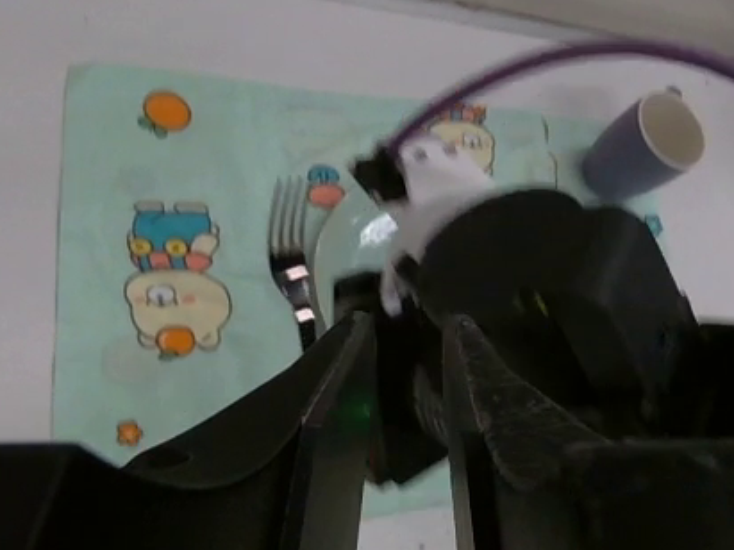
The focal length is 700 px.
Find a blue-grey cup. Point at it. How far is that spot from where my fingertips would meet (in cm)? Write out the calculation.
Where the fingertips would meet: pixel (404, 325), depth ≈ 14.9 cm
Blue-grey cup: pixel (654, 140), depth ≈ 68.2 cm
Forward = object depth − fingertip depth = 68.2 − 14.9 = 53.3 cm
Right of the fingertips ≈ 22.3 cm
Down from the fingertips ≈ -12.3 cm
Distance = √(forward² + right² + down²) = √(53.3² + 22.3² + (-12.3)²) = 59.1 cm
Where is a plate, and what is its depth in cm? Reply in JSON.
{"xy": [358, 234], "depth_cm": 57.6}
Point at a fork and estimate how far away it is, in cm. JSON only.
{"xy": [290, 202], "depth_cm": 56.9}
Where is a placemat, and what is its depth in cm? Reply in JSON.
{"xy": [174, 158], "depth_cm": 54.2}
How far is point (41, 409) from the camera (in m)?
0.445
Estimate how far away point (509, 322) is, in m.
0.202
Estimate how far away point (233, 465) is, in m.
0.070
